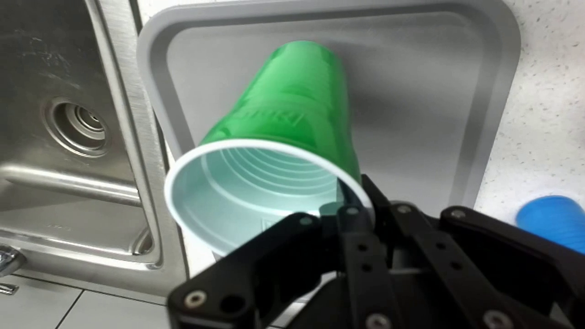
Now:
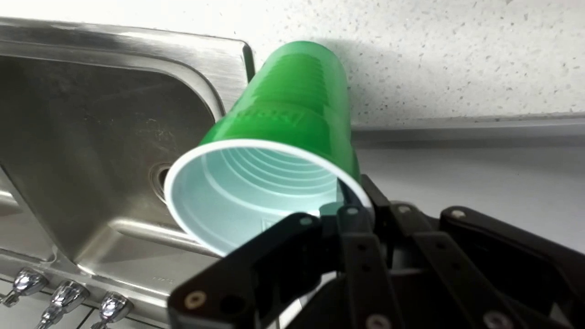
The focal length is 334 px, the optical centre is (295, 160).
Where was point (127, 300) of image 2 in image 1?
[17, 253]
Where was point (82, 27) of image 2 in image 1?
out of view
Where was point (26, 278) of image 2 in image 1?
out of view
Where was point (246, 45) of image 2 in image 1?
out of view
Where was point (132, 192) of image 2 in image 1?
[22, 133]
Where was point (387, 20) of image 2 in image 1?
out of view
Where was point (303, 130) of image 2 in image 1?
moved
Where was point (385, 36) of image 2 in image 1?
out of view
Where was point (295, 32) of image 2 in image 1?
out of view
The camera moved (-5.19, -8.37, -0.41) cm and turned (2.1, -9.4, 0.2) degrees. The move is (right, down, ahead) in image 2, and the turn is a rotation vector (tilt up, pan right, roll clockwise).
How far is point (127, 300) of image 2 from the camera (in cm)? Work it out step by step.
Match in image 1: (17, 253)
Lens distortion: small
With the camera's turn undone = (17, 253) rotated by (-2.1, 9.4, -0.2) degrees = (97, 256)
Shift in y = 256 − 300 = -44 px
Pixels from centre = 256 − 160 = 96 px
Depth = (focal length × move down − pixels from centre × move ahead) / shift = (334 × (-8.37) − 96 × (-0.41)) / (-44) = (-2795.58 − (-39.36)) / (-44) = -2756.22 / (-44) = 62.6 cm
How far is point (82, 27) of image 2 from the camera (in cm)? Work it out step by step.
Match in image 1: out of view, so can't triangulate
Depth by eye ≈ 28.7 cm
